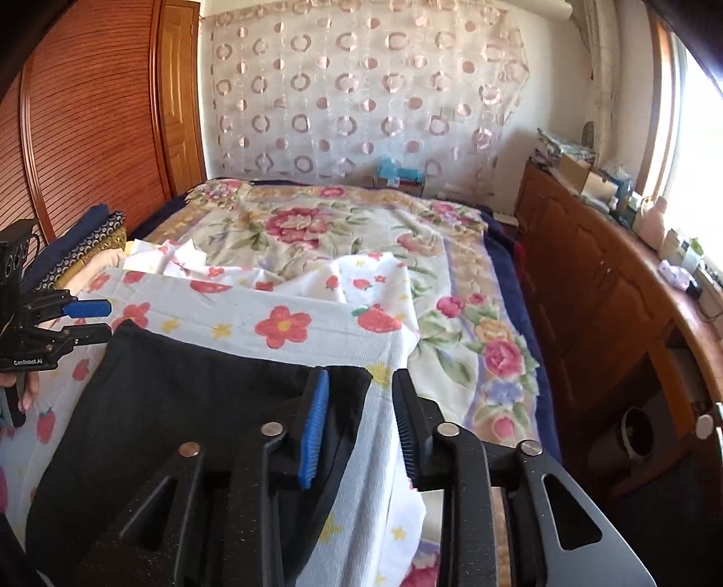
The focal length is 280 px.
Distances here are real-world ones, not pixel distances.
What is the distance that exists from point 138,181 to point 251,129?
107.1 cm

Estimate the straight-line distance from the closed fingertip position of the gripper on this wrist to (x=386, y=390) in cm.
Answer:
11.3

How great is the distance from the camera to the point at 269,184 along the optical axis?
122.7 centimetres

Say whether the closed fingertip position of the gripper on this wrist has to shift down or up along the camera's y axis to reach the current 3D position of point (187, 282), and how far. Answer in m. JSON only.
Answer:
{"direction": "up", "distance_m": 0.077}

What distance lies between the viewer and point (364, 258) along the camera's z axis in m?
0.80

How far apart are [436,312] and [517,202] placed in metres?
1.54

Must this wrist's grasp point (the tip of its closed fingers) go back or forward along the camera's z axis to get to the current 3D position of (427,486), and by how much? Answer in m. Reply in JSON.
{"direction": "back", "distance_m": 0.059}

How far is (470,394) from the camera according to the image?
502 mm

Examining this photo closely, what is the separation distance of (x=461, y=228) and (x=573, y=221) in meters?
0.64

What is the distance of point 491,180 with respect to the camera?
1615 millimetres

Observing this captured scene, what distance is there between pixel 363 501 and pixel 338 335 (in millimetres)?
167

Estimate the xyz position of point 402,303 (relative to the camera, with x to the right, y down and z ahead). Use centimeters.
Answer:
(10.2, -1.8, 65.5)

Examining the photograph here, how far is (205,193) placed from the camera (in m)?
1.10

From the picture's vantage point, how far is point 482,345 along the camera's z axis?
23.82 inches

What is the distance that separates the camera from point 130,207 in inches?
33.53

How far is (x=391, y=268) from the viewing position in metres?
0.78

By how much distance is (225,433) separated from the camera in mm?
175

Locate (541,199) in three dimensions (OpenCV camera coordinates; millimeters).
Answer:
(1082, -660, 1321)

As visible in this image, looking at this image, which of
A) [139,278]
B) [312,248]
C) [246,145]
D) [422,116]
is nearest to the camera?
[139,278]

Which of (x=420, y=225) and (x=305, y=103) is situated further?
(x=305, y=103)

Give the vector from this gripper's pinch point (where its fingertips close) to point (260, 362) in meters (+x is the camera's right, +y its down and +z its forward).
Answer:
(-0.084, 0.007, 0.099)

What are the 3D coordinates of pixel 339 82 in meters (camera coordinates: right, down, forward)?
(-0.124, -1.439, 1.346)

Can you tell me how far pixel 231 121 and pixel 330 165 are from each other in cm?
85.9

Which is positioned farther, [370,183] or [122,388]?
[370,183]

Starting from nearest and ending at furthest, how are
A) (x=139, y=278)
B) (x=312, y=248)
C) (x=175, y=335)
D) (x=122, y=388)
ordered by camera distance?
1. (x=122, y=388)
2. (x=175, y=335)
3. (x=139, y=278)
4. (x=312, y=248)

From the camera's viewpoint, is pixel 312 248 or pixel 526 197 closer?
pixel 312 248

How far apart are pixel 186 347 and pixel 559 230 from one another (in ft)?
5.17
